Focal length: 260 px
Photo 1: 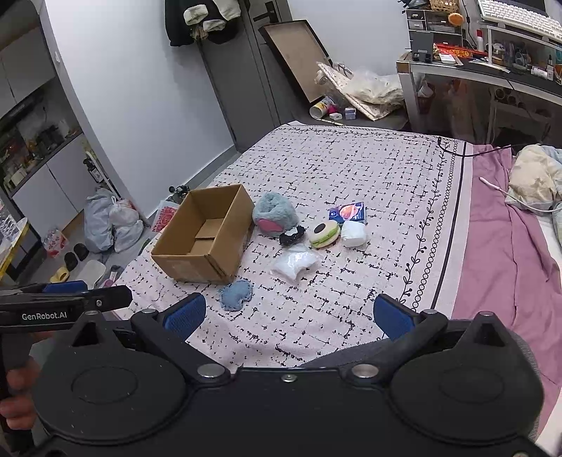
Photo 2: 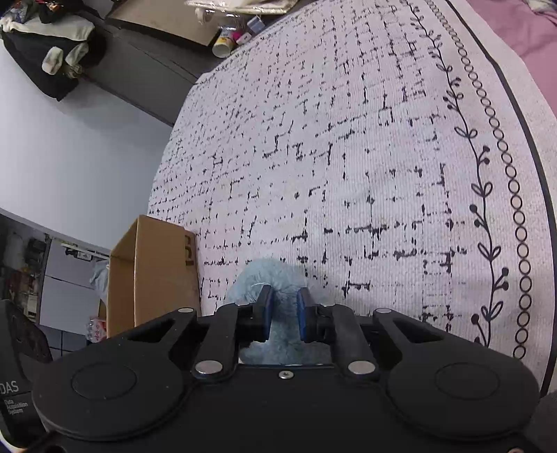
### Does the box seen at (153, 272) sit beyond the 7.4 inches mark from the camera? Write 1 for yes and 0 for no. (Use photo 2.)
1

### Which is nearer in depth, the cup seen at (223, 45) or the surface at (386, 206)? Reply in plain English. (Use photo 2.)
Measured from the camera, the closer of the cup seen at (223, 45) and the surface at (386, 206) is the surface at (386, 206).

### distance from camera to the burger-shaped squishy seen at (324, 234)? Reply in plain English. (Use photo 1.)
The z-distance from the camera to the burger-shaped squishy seen at (324, 234) is 18.0 inches.

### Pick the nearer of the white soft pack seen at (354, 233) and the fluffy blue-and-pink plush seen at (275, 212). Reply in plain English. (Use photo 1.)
From the camera's viewpoint, the closer of the white soft pack seen at (354, 233) and the fluffy blue-and-pink plush seen at (275, 212) is the white soft pack.

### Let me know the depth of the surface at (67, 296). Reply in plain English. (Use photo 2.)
From where the picture was taken, the surface at (67, 296) is about 69.0 inches away.

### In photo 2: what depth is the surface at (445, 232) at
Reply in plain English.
The z-distance from the camera to the surface at (445, 232) is 6.0 inches.

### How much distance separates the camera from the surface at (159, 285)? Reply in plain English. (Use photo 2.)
Seen from the camera, the surface at (159, 285) lies at a depth of 11.3 inches.

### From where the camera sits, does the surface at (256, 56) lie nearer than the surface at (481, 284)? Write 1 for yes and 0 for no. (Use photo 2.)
0

